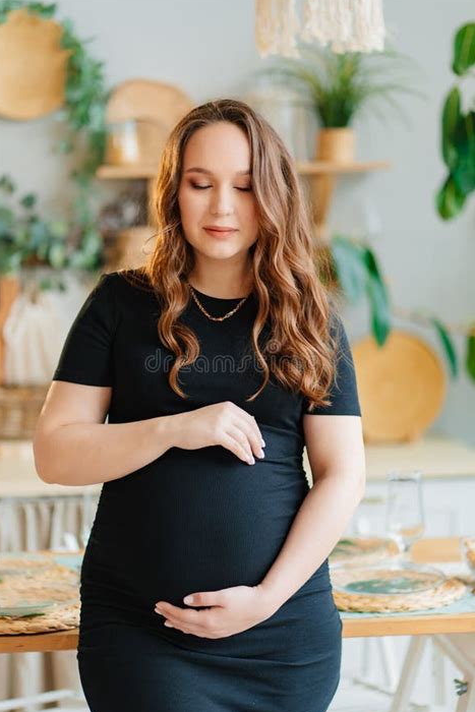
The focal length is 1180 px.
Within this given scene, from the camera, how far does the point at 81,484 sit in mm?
1723

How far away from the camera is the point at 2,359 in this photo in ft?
13.1

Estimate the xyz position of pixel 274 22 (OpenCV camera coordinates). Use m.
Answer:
(0.06, -0.59, 2.09)

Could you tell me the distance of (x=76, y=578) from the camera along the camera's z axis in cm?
206

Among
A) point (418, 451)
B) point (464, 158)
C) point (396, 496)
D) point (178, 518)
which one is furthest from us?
point (418, 451)

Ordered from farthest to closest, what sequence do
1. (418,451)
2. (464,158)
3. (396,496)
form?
1. (418,451)
2. (464,158)
3. (396,496)

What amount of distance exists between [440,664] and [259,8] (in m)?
1.65

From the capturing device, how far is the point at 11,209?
403 cm

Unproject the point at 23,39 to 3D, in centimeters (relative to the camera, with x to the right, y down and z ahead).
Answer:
(-71, -105, 391)

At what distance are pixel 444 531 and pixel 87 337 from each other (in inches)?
77.1

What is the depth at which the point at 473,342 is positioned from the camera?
3831 millimetres

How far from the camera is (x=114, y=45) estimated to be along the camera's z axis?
397cm

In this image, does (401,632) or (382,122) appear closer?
(401,632)

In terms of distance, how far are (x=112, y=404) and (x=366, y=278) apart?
203 cm

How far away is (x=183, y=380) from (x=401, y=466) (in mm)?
2006

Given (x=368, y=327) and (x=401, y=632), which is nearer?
(x=401, y=632)

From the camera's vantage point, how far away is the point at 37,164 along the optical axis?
4.03 meters

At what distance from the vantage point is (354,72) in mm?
3893

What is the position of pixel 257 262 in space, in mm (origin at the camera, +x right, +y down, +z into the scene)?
(30, -138, 1749)

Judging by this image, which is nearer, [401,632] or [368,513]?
[401,632]

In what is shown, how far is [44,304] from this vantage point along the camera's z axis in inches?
159

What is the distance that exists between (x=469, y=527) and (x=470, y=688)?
1.54 m

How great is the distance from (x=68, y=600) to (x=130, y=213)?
2247mm
